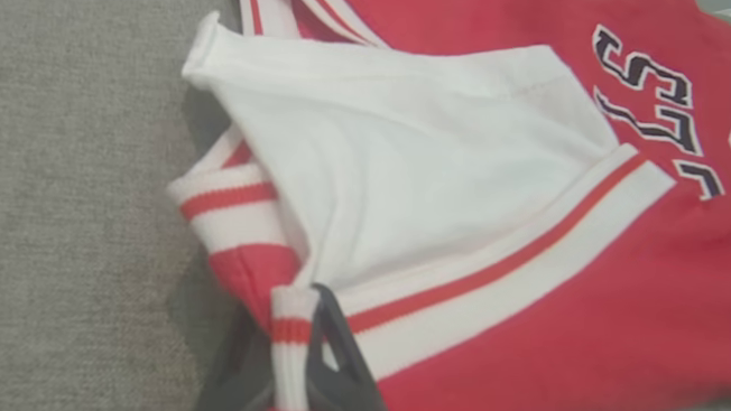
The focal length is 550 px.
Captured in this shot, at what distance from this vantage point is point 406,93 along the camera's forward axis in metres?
0.17

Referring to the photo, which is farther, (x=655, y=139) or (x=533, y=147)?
(x=655, y=139)

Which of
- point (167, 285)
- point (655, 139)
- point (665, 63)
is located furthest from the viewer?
point (665, 63)

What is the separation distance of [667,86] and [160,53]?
20.9 centimetres

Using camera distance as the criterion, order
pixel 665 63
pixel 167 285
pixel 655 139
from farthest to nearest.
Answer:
1. pixel 665 63
2. pixel 655 139
3. pixel 167 285

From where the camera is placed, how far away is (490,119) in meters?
0.17

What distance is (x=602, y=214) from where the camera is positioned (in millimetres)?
166

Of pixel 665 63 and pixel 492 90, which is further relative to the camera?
pixel 665 63

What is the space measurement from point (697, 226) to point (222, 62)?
15.2 cm

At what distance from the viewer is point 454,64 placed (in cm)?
18.3

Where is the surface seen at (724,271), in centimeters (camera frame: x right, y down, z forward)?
(10.8, 2.0, 17.9)

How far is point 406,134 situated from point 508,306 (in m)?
0.05

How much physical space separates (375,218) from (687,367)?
0.10 m

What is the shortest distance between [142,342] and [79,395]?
0.053 ft

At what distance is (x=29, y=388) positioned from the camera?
0.329ft

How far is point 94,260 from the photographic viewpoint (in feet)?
0.39

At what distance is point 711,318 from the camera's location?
16.7 cm

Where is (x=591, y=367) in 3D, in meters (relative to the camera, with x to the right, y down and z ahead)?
(0.055, 0.040, 0.142)

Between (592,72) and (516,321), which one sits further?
(592,72)

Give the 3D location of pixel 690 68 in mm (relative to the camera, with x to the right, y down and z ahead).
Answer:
(145, -62, 270)

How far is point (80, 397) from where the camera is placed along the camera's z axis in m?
0.10

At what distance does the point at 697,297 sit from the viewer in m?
0.17

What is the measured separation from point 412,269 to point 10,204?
95 mm
